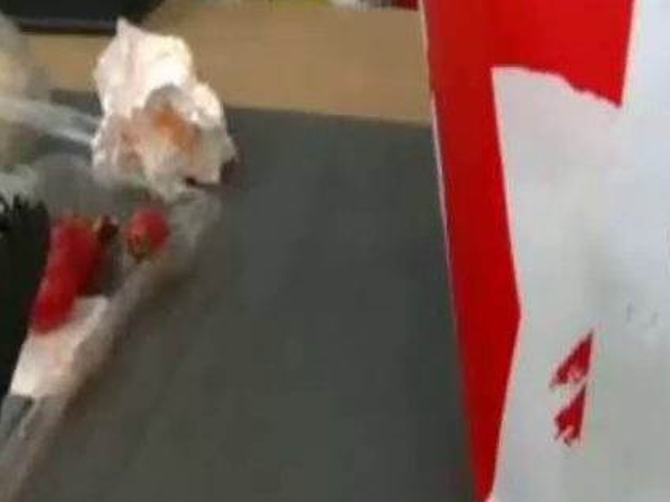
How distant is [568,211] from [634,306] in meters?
0.022

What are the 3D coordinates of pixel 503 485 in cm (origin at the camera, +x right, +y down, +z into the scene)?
(4.8, 5.0, 22.6)

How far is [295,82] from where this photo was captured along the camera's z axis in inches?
23.88

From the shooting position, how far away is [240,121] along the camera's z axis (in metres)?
0.539

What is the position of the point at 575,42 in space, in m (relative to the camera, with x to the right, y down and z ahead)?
(0.054, -0.036, 0.177)

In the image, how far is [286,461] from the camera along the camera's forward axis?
302 mm

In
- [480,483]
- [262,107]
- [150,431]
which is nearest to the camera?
[480,483]

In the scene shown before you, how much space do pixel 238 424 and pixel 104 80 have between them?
0.263 metres

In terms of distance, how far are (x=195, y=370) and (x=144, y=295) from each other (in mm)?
54

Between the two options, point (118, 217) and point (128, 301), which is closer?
point (128, 301)

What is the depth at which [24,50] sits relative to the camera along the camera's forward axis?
52.0 centimetres

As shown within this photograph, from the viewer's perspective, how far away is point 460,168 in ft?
0.728

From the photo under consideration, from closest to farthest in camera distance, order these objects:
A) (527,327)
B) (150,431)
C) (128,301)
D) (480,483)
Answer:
(527,327)
(480,483)
(150,431)
(128,301)

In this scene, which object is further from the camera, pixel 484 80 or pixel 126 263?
pixel 126 263

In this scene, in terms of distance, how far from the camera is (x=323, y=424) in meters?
0.317

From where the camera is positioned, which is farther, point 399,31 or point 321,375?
point 399,31

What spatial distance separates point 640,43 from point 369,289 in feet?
0.762

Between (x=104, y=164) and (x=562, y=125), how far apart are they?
1.038 ft

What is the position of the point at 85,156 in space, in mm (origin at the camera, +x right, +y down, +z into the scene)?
(-160, -46, 490)

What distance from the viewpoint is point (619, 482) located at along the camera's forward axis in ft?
0.634

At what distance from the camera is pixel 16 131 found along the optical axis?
0.484 meters

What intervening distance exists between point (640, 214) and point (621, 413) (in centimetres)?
3.7

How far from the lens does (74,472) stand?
0.971 ft
